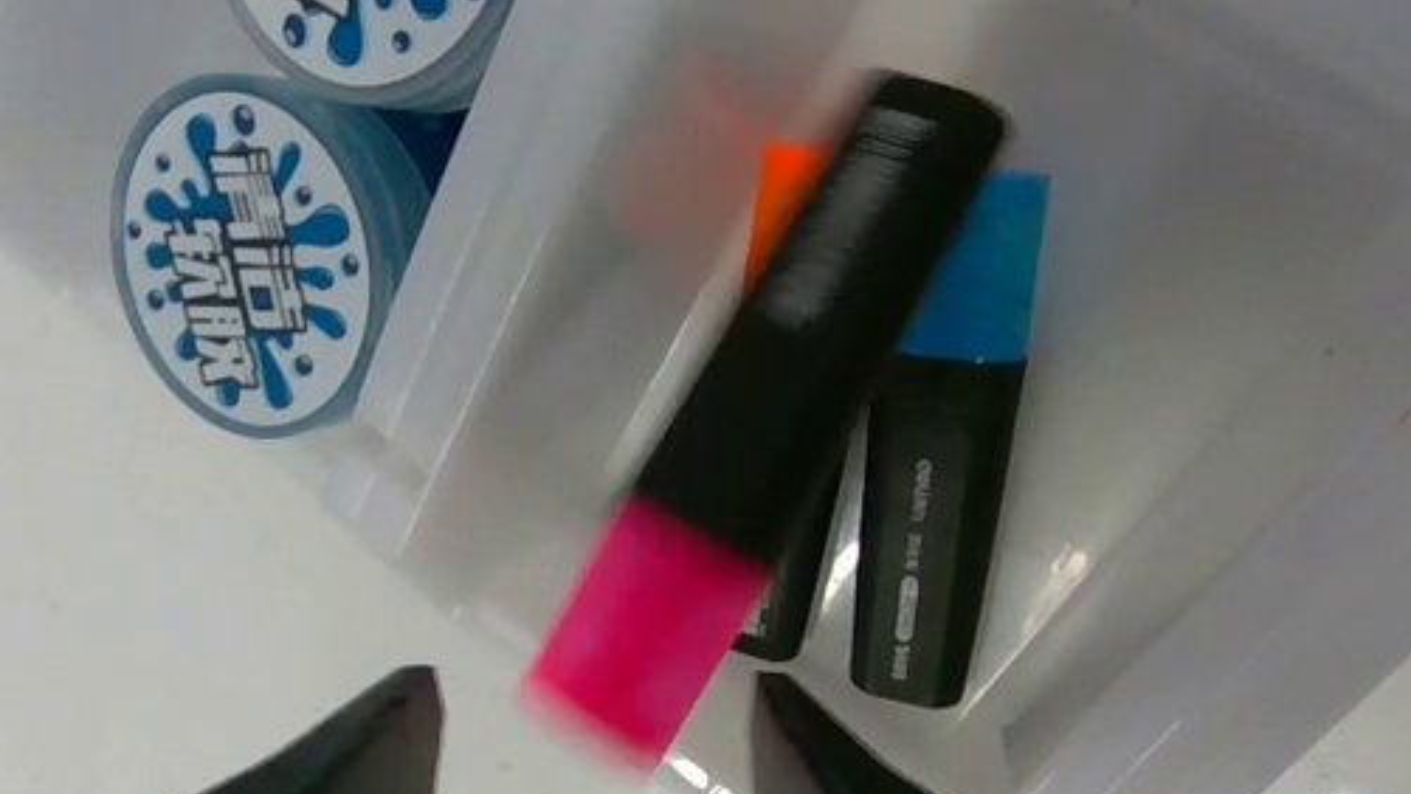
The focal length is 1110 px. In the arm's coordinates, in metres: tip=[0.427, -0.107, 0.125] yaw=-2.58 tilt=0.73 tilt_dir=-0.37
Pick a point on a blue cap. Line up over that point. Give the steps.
Blue cap: pixel (975, 316)
Going straight down, the gripper lands at: (657, 648)
Gap right in the picture: about 0.028 m
Gap up in the picture: about 0.044 m
Picture right, in the arm's axes = (cos(yaw), sin(yaw)) = (cos(-2.58), sin(-2.58)) = (-0.846, -0.533)
Picture up, in the arm's axes = (-sin(yaw), cos(yaw)) = (0.533, -0.846)
Move = gap right * picture right + gap up * picture up = 0.028 * (-0.846, -0.533) + 0.044 * (0.533, -0.846) = (0.000, -0.052) m
New position = tip + move = (0.427, -0.107) + (0.000, -0.052) = (0.427, -0.159) m
Distance to move = sqrt(0.000^2 + (-0.052)^2) = 0.052 m
Already lined up (within 0.02 m)? 0.052 >= 0.02, so no
